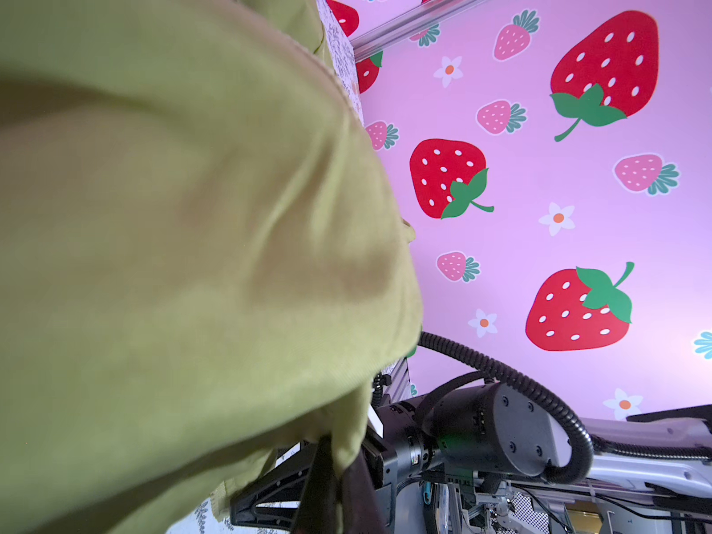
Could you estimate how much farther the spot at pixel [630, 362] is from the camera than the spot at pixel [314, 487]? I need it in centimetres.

54.8

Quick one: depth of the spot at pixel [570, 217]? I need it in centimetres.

63.3

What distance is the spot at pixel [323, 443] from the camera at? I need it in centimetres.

7.8

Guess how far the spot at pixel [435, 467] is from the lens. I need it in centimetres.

23.0

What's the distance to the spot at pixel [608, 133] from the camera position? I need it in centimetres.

60.5

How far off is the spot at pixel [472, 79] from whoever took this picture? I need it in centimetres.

68.4

